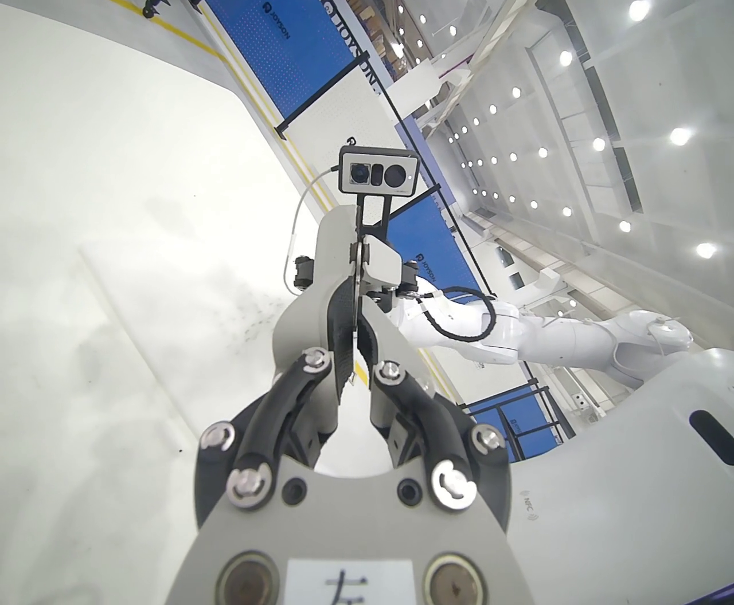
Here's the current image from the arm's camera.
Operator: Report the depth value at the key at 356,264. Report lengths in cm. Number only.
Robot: 13.2
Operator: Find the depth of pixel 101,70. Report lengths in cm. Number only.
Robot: 28.6
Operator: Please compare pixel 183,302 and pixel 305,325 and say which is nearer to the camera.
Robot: pixel 305,325
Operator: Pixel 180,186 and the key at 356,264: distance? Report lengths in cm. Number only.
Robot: 32.3
